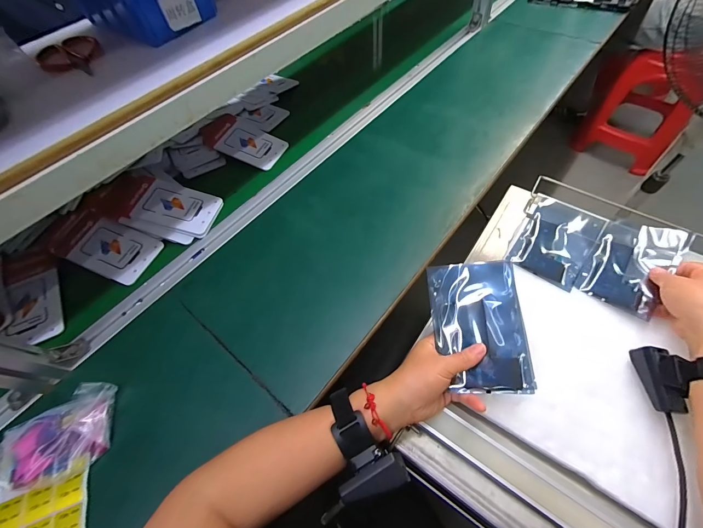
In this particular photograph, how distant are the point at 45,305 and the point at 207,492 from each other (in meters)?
0.409

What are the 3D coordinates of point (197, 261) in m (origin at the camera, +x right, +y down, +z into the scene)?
(-0.256, -0.004, 0.507)

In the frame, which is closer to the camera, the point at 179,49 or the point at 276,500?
the point at 276,500

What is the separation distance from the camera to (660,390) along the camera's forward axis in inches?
13.32

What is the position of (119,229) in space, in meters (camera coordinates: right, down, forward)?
(-0.388, -0.057, 0.512)

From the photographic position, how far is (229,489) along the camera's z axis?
28.0cm

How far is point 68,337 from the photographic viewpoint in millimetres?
451

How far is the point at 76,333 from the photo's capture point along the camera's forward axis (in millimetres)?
456

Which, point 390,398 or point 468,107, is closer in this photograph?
point 390,398

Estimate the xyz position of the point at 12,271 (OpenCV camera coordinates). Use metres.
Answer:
(-0.544, 0.012, 0.492)

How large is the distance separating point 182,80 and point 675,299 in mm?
662

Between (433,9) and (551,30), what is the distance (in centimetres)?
50.3

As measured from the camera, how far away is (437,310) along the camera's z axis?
372 millimetres

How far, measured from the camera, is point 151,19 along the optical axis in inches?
15.83

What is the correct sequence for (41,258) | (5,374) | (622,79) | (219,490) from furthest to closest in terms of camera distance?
1. (622,79)
2. (41,258)
3. (5,374)
4. (219,490)

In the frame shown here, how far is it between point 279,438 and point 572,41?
1.110 meters

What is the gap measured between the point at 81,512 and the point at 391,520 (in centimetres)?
39.2

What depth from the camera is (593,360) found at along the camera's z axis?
1.259 ft

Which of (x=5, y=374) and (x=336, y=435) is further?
(x=5, y=374)

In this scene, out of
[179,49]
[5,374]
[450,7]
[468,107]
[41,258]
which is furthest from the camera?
[450,7]

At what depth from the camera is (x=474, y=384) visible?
1.122 ft

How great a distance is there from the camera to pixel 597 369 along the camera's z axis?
379 mm

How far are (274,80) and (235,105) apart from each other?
0.128m
